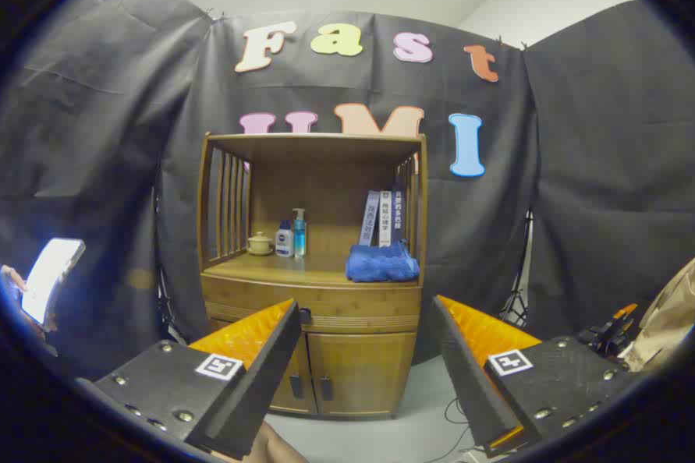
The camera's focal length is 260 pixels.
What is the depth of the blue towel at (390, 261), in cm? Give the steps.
Actual size ≈ 16.7 cm
Edges: (346, 261), (416, 261)
Size in pixels = 416 − 346 = 70 px
Depth = focal length × actual size / size in pixels = 260 × 16.7 / 70 = 62.0 cm
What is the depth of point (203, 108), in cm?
83.2
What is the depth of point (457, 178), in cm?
100.2
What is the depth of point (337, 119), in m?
0.939
